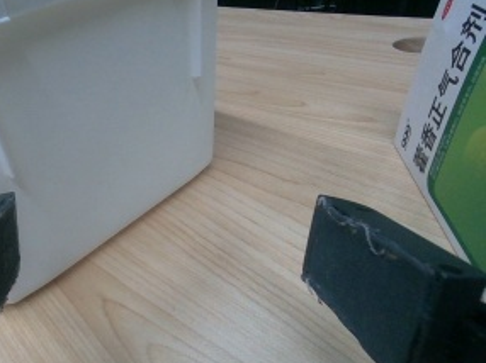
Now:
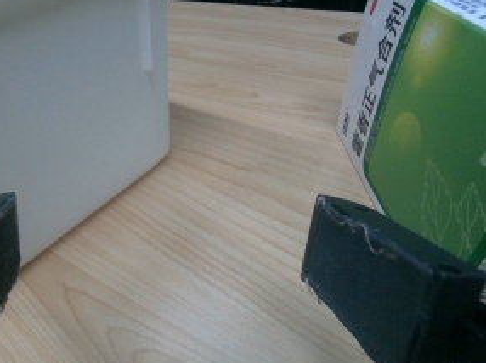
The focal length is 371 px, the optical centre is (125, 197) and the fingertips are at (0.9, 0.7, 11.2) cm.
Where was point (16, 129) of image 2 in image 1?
[61, 135]
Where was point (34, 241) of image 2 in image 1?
[73, 249]
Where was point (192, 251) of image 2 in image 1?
[237, 268]
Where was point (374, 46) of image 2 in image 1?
[446, 53]
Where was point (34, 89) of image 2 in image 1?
[82, 94]
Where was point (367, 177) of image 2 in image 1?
[433, 195]
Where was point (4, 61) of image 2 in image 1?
[55, 66]
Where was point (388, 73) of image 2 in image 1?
[463, 83]
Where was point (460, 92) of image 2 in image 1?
out of view
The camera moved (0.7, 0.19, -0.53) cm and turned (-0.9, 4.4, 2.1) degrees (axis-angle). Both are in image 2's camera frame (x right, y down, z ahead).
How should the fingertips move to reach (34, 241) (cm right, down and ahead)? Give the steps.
Same point in image 1: (73, 249)
Lens distortion: small
With the camera's turn undone = (73, 249) rotated by (0.9, -4.4, -2.1) degrees = (46, 246)
Parallax in x = 46 - 34 = 12 px
Pixels from centre = 46 - 125 = -79 px
Depth = (focal length · move right - pixels from centre · move ahead) / parallax = (371 · 0.7 - (-79) · (-0.53)) / 12 = (259.7 - 41.87) / 12 = 217.83 / 12 = 18.2 cm
Right of the camera = (x - centre x) · depth / focal length = (34 - 125) · 18.2 / 371 = -4.5 cm
Down from the camera = (y - centre y) · depth / focal length = (241 - 197) · 18.2 / 371 = 2.2 cm
Offset = (right, down, depth) - fingertips = (-4.5, 2.2, 18.2) - (0.9, 0.7, 11.2) = (-5.4, 1.5, 7.0) cm
Between the fingers? no
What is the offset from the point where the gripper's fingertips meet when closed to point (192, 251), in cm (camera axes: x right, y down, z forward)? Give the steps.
Same point in image 1: (237, 268)
Lens distortion: small
With the camera's turn undone = (237, 268) rotated by (0.9, -4.4, -2.1) degrees = (209, 257)
Parallax in x = 209 - 192 = 17 px
Pixels from centre = 209 - 125 = 84 px
Depth = (focal length · move right - pixels from centre · move ahead) / parallax = (371 · 0.7 - 84 · (-0.53)) / 17 = (259.7 - (-44.52)) / 17 = 304.22 / 17 = 17.9 cm
Right of the camera = (x - centre x) · depth / focal length = (192 - 125) · 17.9 / 371 = 3.2 cm
Down from the camera = (y - centre y) · depth / focal length = (251 - 197) · 17.9 / 371 = 2.6 cm
Offset = (right, down, depth) - fingertips = (3.2, 2.6, 17.9) - (0.9, 0.7, 11.2) = (2.3, 1.9, 6.7) cm
Between the fingers? no
